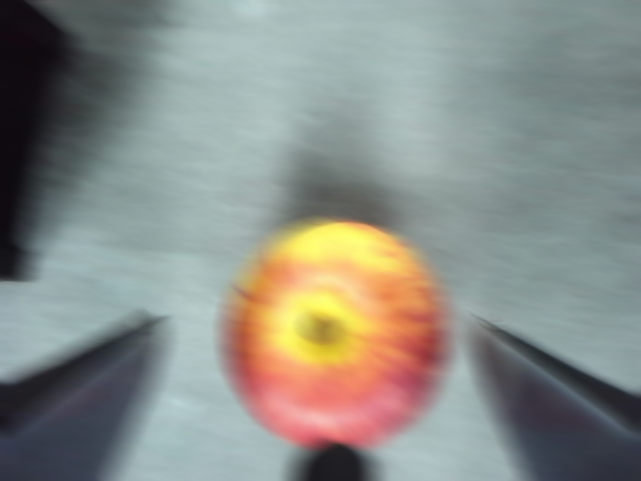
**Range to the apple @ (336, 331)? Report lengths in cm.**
About 13.2 centimetres.

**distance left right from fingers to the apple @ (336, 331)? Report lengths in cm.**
Right: 0.2 centimetres.

